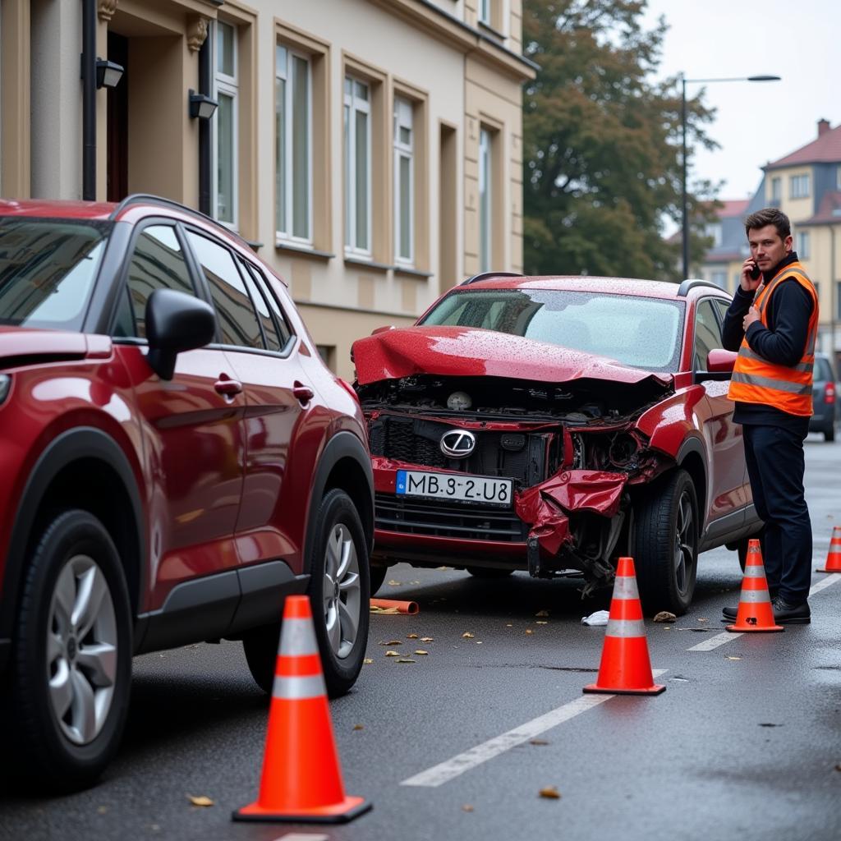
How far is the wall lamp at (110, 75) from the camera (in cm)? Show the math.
Edge pixels: (110, 60), (110, 89)
True size ≈ 26.4 cm
Size in the image = 89 - 60 = 29 px
Focal length ≈ 2620 px
Distance from the camera = focal length * true size / size in the image = 2620 * 26.4 / 29 = 2385.1 cm
